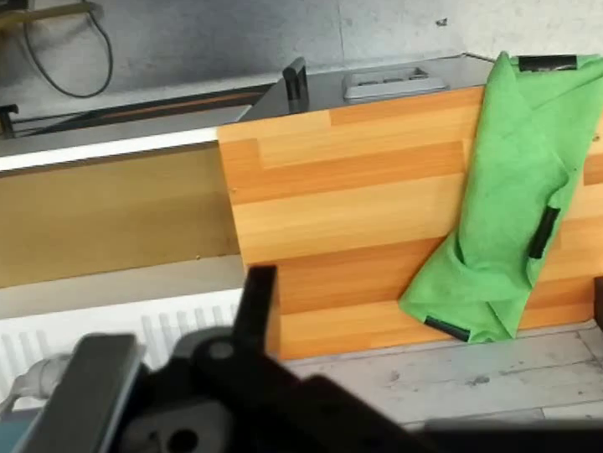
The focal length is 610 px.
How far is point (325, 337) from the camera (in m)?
0.645
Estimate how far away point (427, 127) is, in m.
0.575
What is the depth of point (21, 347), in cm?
66.7
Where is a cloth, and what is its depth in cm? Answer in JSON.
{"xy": [543, 106], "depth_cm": 55.4}
